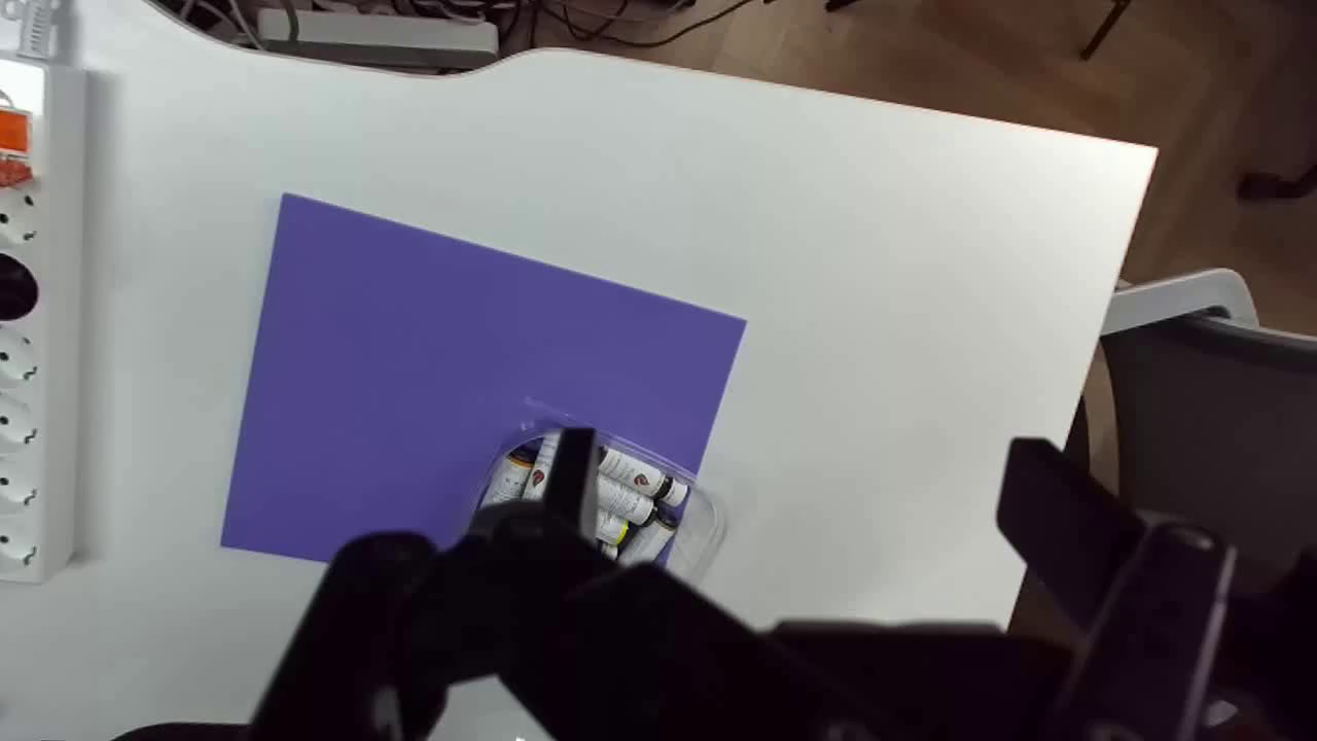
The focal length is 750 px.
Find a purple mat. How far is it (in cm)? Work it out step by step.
Pixel: (431, 360)
Edges: (251, 370), (703, 455)
Span in the image = √((703 − 251)² + (455 − 370)²) = 460 px
True span ≈ 32.6 cm
Depth = focal length × true span ÷ span in the image = 750 × 32.6 ÷ 460 = 53.2 cm
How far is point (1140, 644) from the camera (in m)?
0.086
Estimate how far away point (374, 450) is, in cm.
53.9
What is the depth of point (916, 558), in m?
0.676
